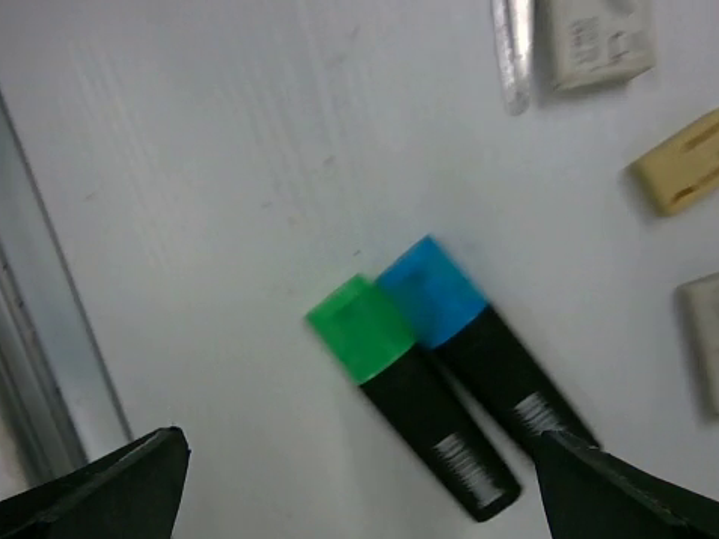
I'd like to know the width of the green-capped highlighter at (357, 322). (in millimeters)
25
How long is the green-capped highlighter at (357, 322) please (millimeters)?
103
